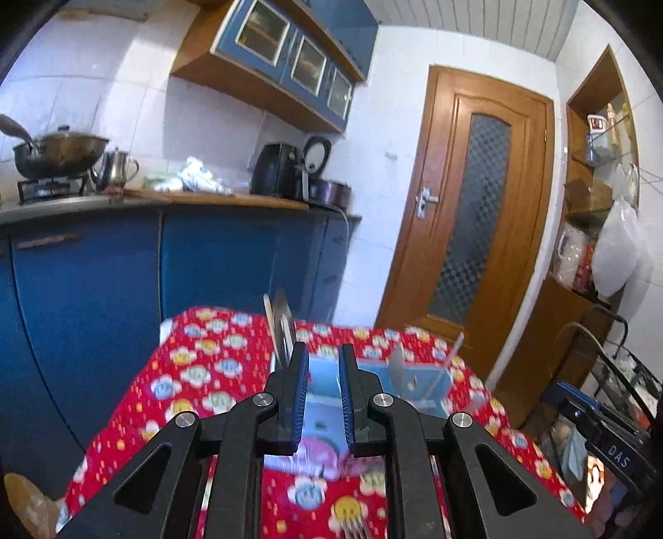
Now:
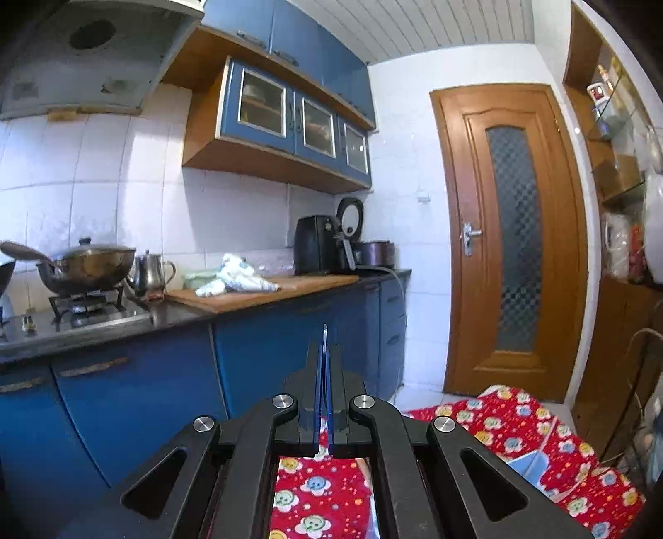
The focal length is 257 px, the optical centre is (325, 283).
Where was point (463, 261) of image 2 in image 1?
[414, 222]
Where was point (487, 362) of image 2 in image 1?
[417, 322]
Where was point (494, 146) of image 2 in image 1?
[476, 130]
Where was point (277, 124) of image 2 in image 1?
[271, 53]
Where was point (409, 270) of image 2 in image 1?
[359, 217]
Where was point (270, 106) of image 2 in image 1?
[270, 35]
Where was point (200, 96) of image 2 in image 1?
[206, 13]
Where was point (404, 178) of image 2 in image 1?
[378, 133]
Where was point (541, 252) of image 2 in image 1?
[492, 237]
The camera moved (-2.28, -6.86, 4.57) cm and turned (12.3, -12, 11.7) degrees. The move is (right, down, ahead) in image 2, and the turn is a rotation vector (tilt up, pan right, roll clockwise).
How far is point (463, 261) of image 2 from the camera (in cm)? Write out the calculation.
Same point in image 1: (414, 222)
Lens distortion: too large to triangulate
Depth ≈ 127.8 cm
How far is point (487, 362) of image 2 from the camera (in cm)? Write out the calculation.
Same point in image 1: (417, 322)
Lens distortion: too large to triangulate
Depth ≈ 123.3 cm
